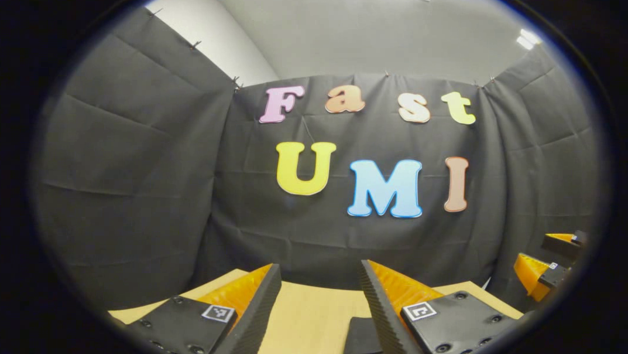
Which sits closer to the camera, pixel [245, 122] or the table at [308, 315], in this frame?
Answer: The table at [308, 315]
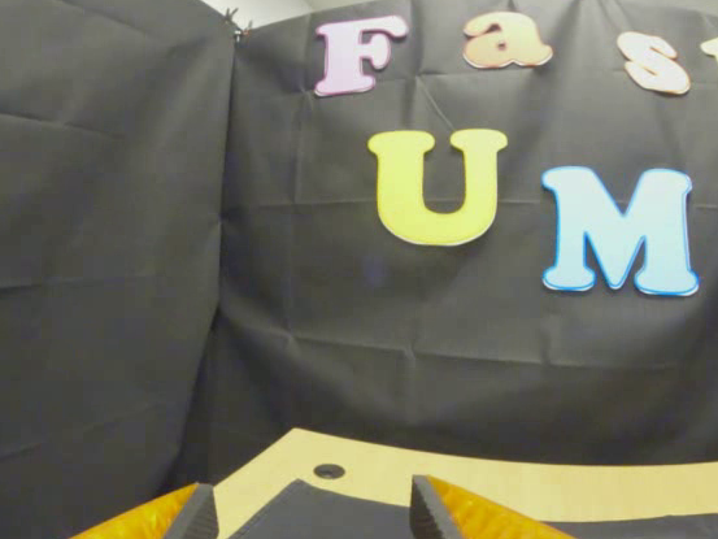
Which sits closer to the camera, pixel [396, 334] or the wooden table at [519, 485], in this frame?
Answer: The wooden table at [519, 485]
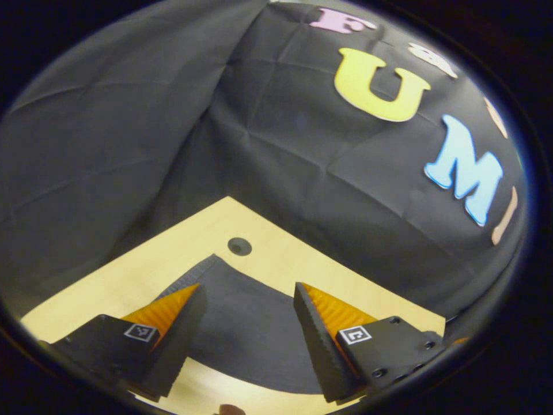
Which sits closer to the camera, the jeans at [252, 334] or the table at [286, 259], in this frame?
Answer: The jeans
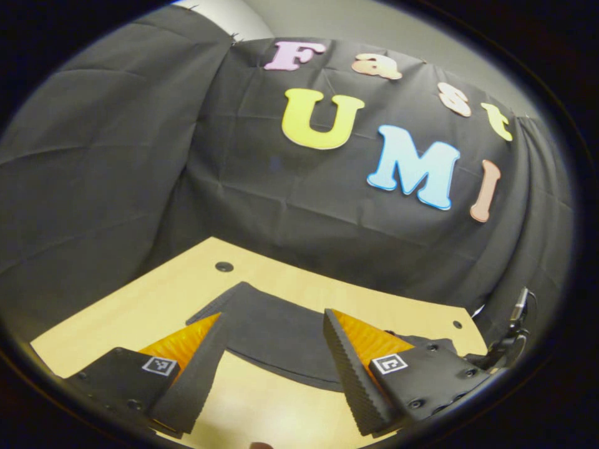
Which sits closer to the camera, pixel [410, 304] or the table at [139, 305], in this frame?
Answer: The table at [139, 305]
